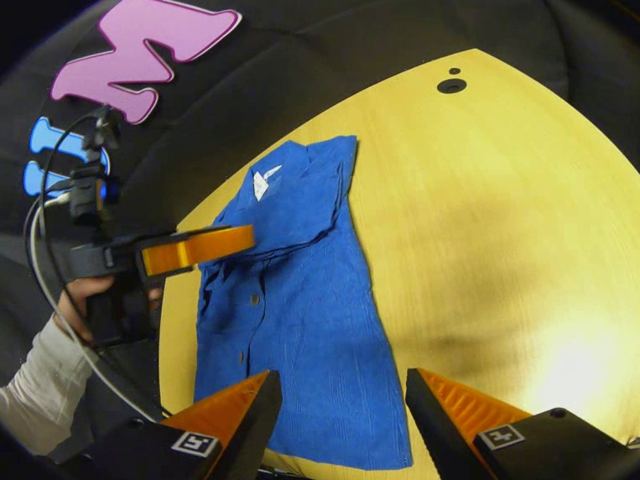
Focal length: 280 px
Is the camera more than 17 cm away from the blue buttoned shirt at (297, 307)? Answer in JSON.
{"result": true}
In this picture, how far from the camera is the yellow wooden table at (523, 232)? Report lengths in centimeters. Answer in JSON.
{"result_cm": 21.0}
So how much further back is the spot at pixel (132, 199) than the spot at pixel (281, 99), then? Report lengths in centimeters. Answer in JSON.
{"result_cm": 19.0}
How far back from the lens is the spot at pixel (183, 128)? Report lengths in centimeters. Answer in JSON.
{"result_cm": 49.9}
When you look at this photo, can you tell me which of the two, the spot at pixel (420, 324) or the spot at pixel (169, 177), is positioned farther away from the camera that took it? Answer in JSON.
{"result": "spot at pixel (169, 177)"}
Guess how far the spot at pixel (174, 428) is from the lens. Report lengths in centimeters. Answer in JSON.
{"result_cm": 6.0}
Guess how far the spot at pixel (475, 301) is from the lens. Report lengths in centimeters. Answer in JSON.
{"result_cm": 21.8}
